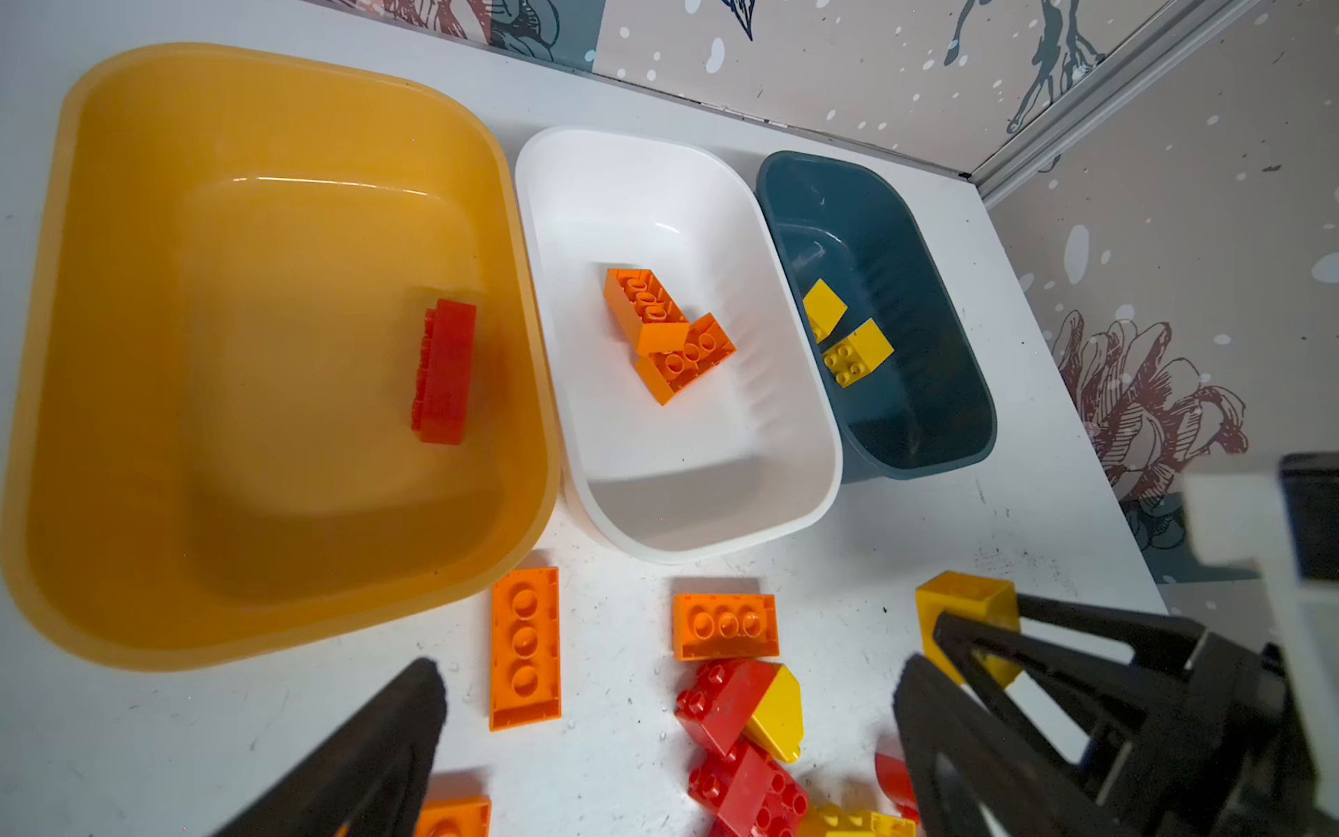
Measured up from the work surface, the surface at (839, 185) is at 50 millimeters.
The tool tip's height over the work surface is 170 millimeters.
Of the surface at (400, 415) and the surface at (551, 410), the surface at (400, 415) is lower.
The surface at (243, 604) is 0 millimeters above the work surface.
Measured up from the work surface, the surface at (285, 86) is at 56 millimeters.
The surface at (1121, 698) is 162 millimeters above the work surface.
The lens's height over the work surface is 268 millimeters.
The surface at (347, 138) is 35 millimeters above the work surface.
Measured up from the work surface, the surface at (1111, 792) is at 150 millimeters.
